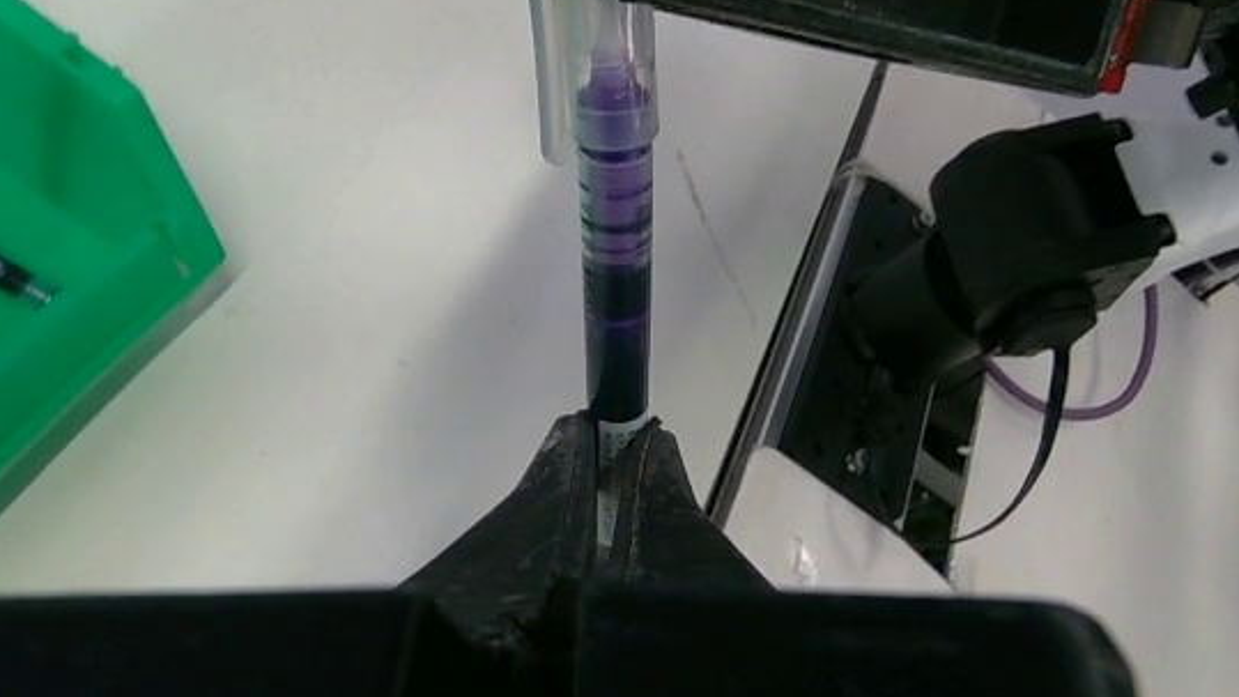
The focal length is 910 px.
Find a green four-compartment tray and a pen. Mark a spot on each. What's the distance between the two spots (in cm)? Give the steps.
Green four-compartment tray: at (49, 164), depth ≈ 27.9 cm
Pen: at (591, 37), depth ≈ 10.8 cm
Difference across the image ≈ 18.3 cm
Depth difference = 27.9 - 10.8 = 17.1 cm
Distance = √(difference across the image² + depth difference²) = √(18.3² + 17.1²) = 25.0 cm
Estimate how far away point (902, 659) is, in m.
0.033
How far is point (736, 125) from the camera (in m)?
0.500
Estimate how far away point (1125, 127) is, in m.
0.356
